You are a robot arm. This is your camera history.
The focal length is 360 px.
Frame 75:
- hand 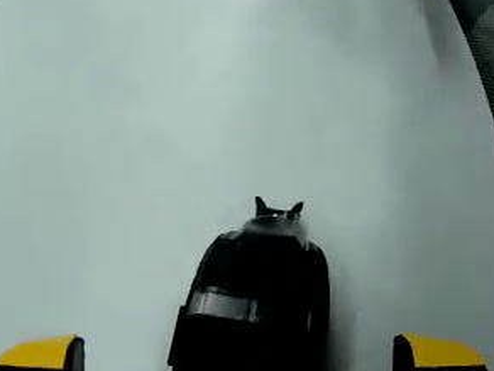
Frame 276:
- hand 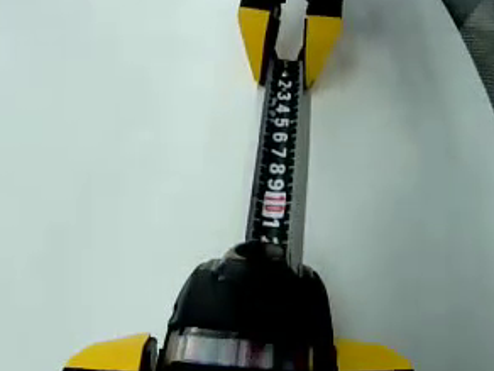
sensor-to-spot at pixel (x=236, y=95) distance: 223 millimeters
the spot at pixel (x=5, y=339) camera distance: 150 millimeters
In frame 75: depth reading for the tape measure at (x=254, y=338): 88 millimeters
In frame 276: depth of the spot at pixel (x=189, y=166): 198 millimeters
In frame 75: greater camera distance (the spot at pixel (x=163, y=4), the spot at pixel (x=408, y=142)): the spot at pixel (x=163, y=4)
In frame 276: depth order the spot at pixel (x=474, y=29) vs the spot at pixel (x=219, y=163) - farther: the spot at pixel (x=474, y=29)
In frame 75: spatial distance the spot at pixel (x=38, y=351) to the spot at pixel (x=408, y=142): 223 millimeters
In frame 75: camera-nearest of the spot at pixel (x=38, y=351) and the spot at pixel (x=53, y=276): the spot at pixel (x=38, y=351)
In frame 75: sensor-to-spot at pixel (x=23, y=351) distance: 85 millimeters
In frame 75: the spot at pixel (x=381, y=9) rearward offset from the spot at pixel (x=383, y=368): 126 millimeters
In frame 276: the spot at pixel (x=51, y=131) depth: 220 millimeters
